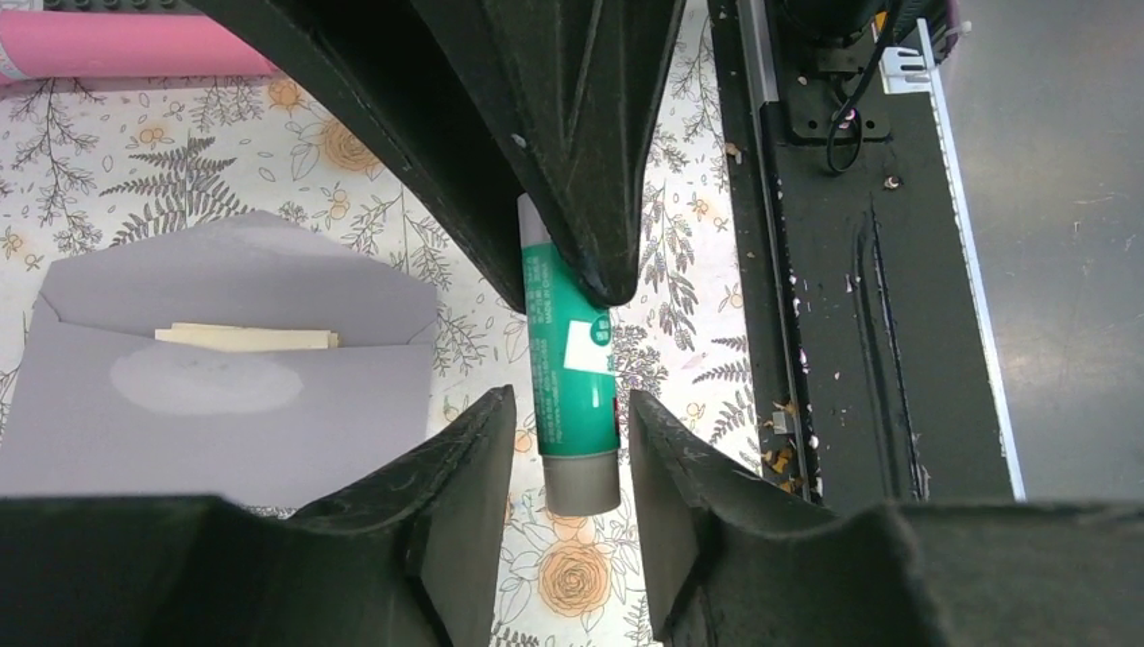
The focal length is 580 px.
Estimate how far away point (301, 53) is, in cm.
10.9
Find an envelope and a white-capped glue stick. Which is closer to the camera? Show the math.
Envelope: pixel (149, 417), depth ~ 31.5 cm
White-capped glue stick: pixel (569, 326), depth ~ 12.6 cm
Comparison: 12.6 < 31.5
Closer to the camera: white-capped glue stick
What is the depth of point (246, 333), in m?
0.329
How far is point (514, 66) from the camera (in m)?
0.095
